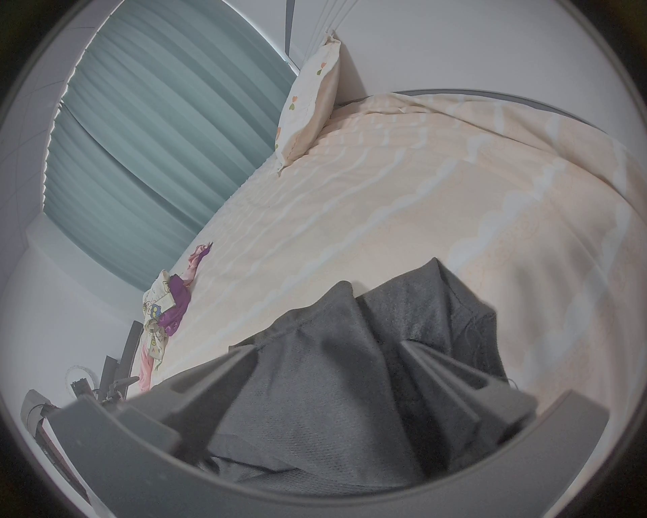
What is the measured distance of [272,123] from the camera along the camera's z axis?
113.6cm

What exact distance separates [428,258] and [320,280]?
0.308 ft

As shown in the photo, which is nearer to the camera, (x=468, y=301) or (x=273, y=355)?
(x=468, y=301)

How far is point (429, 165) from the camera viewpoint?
0.511 ft

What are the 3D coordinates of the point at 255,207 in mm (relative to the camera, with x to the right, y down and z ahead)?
(-183, -140, 445)

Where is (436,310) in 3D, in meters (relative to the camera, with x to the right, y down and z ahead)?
(0.063, 0.028, 0.084)

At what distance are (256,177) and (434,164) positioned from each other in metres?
0.833

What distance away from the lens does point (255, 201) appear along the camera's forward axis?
48.7 cm

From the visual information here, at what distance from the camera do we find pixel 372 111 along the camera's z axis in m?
0.353

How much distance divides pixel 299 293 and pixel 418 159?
202 mm

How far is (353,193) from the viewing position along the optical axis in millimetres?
209

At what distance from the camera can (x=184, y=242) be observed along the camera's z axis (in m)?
1.556

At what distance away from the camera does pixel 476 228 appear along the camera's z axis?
9.5cm

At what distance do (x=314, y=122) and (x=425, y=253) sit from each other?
494mm

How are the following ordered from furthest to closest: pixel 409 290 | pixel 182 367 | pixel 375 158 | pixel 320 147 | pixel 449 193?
pixel 320 147, pixel 182 367, pixel 375 158, pixel 449 193, pixel 409 290

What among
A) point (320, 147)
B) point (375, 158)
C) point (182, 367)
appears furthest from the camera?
point (320, 147)

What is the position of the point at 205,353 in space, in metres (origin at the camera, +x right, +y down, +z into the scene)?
(-0.183, 0.147, 0.221)

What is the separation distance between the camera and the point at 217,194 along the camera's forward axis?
1383 mm

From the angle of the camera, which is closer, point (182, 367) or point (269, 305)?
point (269, 305)

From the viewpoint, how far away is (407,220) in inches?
5.44

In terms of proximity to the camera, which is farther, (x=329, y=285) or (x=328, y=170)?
(x=328, y=170)

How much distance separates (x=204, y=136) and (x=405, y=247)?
65.65 inches

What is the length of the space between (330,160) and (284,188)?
0.401ft
